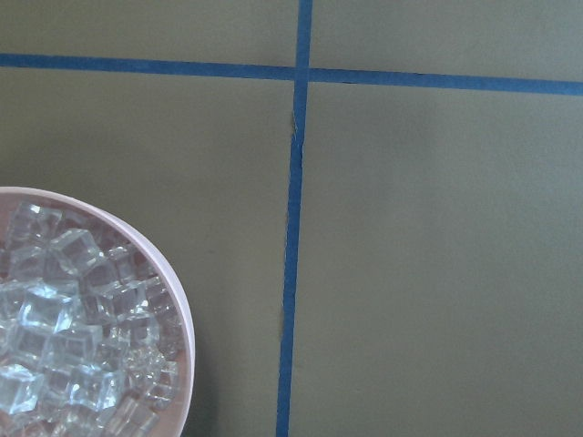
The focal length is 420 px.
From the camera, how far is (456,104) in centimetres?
32.1

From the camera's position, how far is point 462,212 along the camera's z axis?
1.070ft

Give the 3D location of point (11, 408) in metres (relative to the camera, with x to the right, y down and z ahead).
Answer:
(-0.171, 0.116, 0.254)

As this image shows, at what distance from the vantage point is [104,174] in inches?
12.82

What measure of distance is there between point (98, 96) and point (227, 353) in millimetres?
223

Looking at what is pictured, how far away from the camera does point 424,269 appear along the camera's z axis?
12.94 inches

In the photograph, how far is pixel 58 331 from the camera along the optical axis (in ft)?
0.878

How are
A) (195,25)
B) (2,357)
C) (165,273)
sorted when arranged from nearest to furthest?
(165,273)
(2,357)
(195,25)

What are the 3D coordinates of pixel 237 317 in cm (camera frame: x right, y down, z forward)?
(-4.4, 7.9, 33.1)

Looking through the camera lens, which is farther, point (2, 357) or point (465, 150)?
point (465, 150)

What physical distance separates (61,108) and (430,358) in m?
0.346

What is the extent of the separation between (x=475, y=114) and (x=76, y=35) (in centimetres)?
31.0

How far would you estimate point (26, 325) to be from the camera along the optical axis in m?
0.266

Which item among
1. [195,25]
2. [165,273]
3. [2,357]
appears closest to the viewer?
[165,273]

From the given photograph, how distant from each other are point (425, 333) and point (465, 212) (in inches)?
3.92

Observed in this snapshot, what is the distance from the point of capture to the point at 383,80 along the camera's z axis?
12.62 inches

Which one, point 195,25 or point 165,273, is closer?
point 165,273

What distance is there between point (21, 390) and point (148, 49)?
25.1 centimetres

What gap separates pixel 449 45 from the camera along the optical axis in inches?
12.56

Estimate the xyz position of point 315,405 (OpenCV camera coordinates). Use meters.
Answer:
(0.018, 0.150, 0.335)

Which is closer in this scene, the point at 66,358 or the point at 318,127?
the point at 66,358

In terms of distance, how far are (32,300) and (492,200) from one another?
0.332m

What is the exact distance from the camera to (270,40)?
0.319 metres
